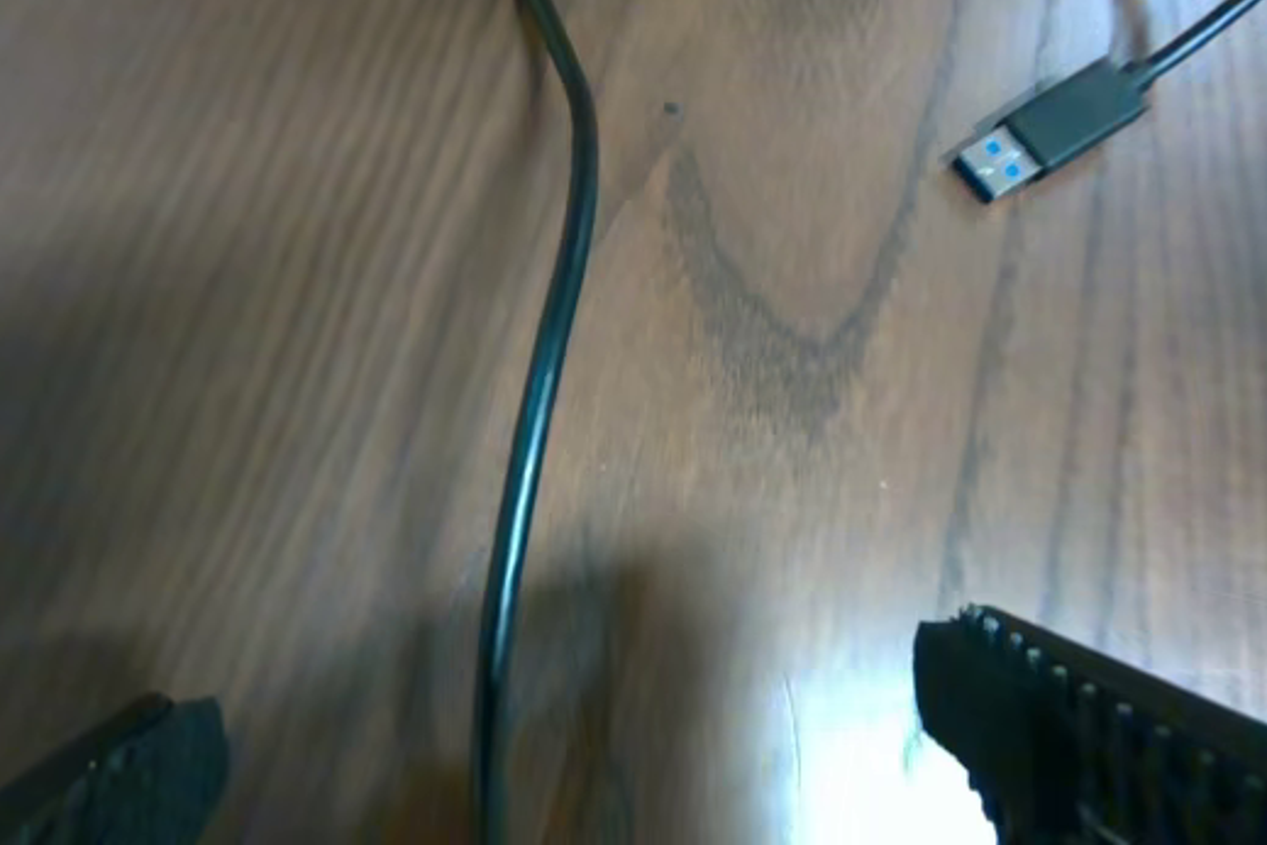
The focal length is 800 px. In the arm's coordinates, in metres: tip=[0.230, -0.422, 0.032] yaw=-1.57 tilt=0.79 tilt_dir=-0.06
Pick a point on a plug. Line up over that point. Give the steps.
Plug: at (1043, 133)
Going straight down, the gripper lands at: (551, 686)
Error right in the image ~ 0.101 m
Error up in the image ~ 0.110 m
Image right, in the arm's axes = (cos(yaw), sin(yaw)) = (cos(-1.57), sin(-1.57)) = (0.001, -1.000)
Image up, in the arm's axes = (-sin(yaw), cos(yaw)) = (1.000, 0.001)
Move = error right * image right + error up * image up = 0.101 * (0.001, -1.000) + 0.110 * (1.000, 0.001) = (0.110, -0.101) m
Target = tip + move = (0.230, -0.422) + (0.110, -0.101) = (0.340, -0.523) m
Distance to move = sqrt(0.110**2 + (-0.101)**2) = 0.149 m
Lined up before moving (within 0.02 m)? 0.149 >= 0.02, so no
